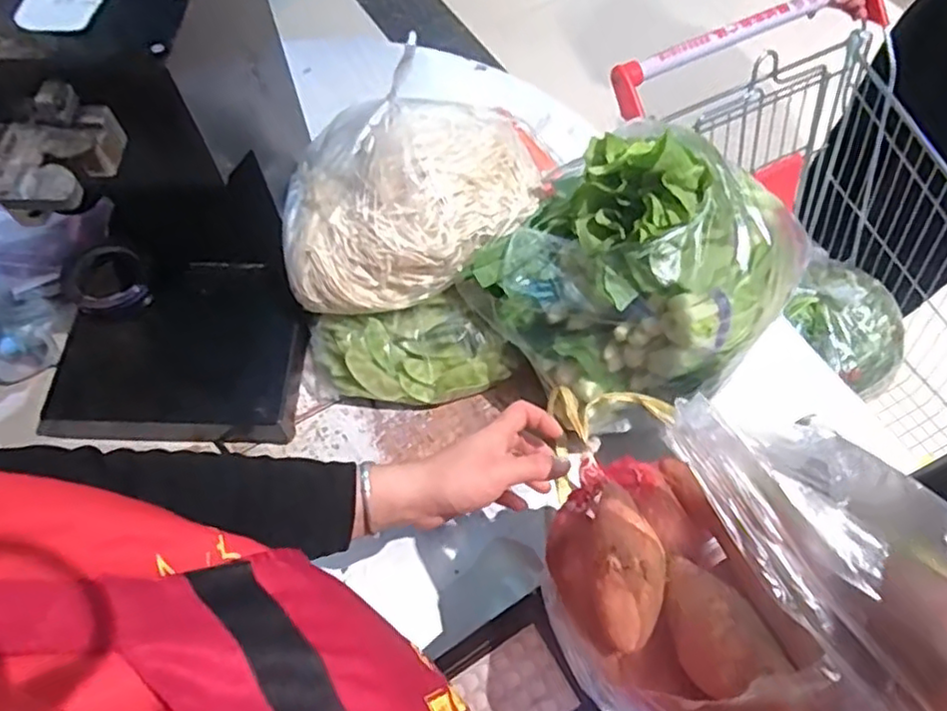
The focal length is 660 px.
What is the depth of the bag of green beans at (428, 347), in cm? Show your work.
Edge pixels: (319, 386), (512, 346)
Actual size ≈ 22.2 cm
Size in the image = √((512 − 319)² + (386 − 346)²) = 197 px
Distance = focal length × actual size / size in the image = 660 × 22.2 / 197 = 74.4 cm
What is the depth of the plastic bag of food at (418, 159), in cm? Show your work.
Edge pixels: (497, 107), (303, 308)
Actual size ≈ 29.5 cm
Size in the image = √((497 − 303)² + (308 − 107)²) = 279 px
Distance = focal length × actual size / size in the image = 660 × 29.5 / 279 = 69.8 cm
